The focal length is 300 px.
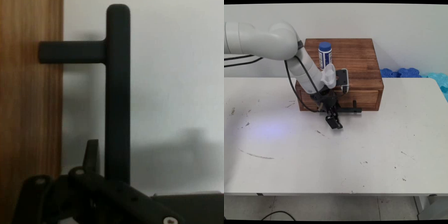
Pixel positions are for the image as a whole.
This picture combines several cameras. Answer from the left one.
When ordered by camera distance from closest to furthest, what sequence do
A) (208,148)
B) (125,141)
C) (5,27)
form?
(5,27)
(125,141)
(208,148)

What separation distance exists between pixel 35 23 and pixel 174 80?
0.107 m

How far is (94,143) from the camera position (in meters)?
0.169

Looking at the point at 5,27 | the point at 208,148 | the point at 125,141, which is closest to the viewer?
the point at 5,27

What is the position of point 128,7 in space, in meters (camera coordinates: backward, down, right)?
(-0.175, -0.061, 0.009)

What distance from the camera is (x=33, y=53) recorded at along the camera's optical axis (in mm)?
170

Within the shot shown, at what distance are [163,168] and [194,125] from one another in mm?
39

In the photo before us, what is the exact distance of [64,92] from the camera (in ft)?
0.766

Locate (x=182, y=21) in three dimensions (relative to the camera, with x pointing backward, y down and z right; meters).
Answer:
(-0.227, -0.069, 0.053)

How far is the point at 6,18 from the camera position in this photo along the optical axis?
13.6 centimetres

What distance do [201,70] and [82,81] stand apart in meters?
0.090

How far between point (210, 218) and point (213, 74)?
0.140m

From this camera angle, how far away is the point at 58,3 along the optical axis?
0.225 metres

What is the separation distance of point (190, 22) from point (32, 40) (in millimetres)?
121

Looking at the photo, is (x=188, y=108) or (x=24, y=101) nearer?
(x=24, y=101)

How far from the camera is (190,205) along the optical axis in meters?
0.111

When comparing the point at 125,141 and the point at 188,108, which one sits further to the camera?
the point at 188,108

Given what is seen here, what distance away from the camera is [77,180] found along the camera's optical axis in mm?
128

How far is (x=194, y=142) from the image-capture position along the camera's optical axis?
218 millimetres

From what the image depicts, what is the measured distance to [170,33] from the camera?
22.7cm

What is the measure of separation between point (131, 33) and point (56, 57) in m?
0.078

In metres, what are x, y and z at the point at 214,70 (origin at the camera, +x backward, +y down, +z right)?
(-0.221, -0.031, 0.076)

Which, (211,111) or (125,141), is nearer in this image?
(125,141)
